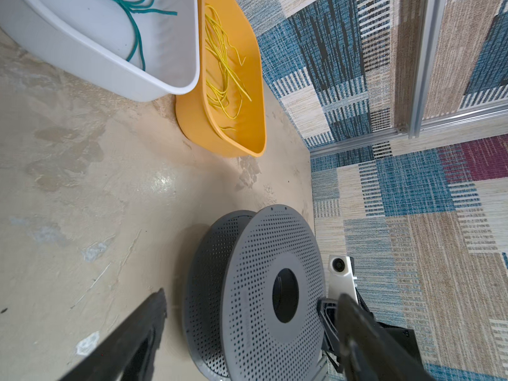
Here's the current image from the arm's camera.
<question>How far does the white bin at (77,33) sit to either side of the jaws? Measure in centimetres.</question>
<answer>11.2 cm to the left</answer>
<question>Which is nearer the gripper: the perforated disc at (272,350), or the yellow bin at (202,121)?</question>
<answer>the perforated disc</answer>
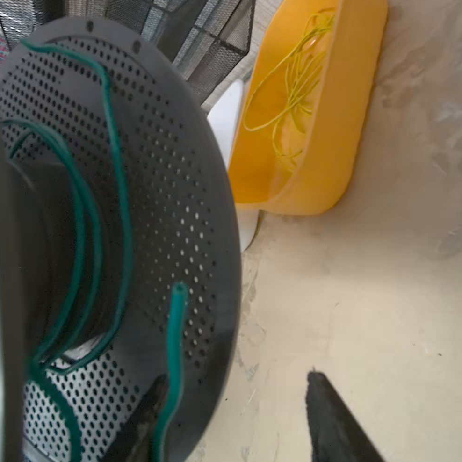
<question>How far does the grey perforated spool at (46,90) sit to either side of the jaws? Measure in centimetres.</question>
<answer>8.9 cm to the left</answer>
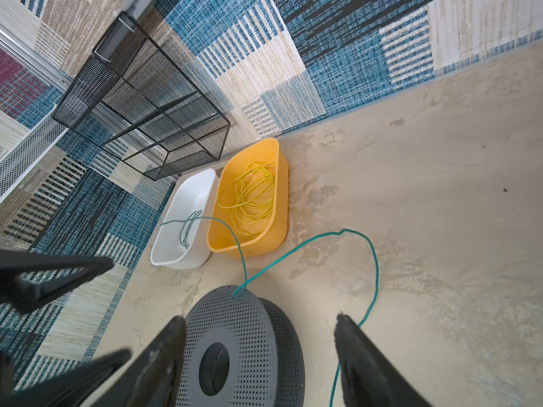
<question>How far does the dark grey perforated spool at (289,394) sit to either side of the jaws? Measure in centimetres.</question>
<answer>3.9 cm to the right</answer>
